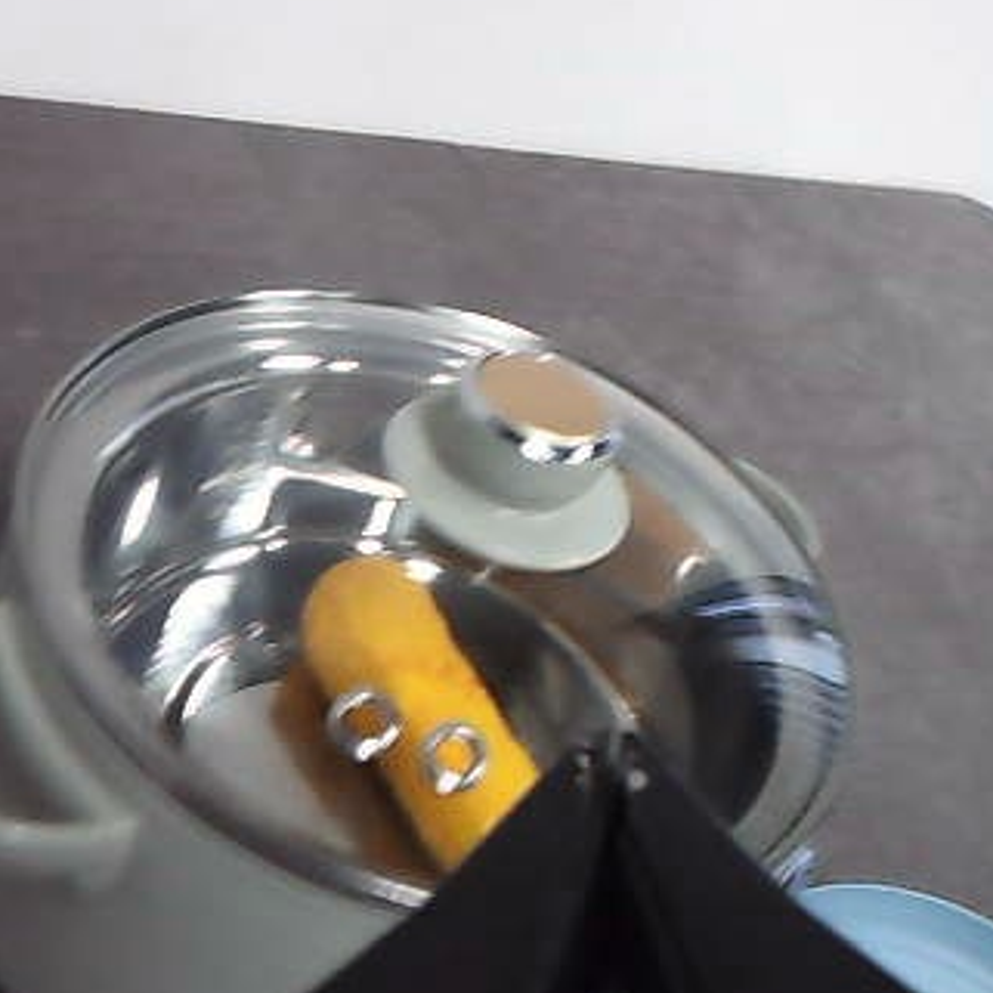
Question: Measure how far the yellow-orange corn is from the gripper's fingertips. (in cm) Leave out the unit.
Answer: 29.8

